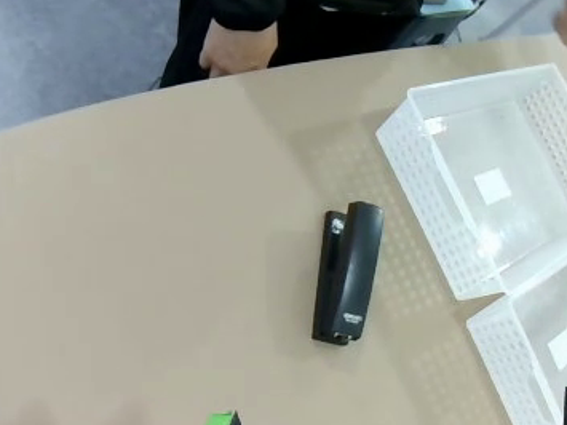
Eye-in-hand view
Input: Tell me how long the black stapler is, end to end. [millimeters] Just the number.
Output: 118
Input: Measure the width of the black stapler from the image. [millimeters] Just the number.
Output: 47
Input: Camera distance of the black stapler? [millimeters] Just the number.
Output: 470
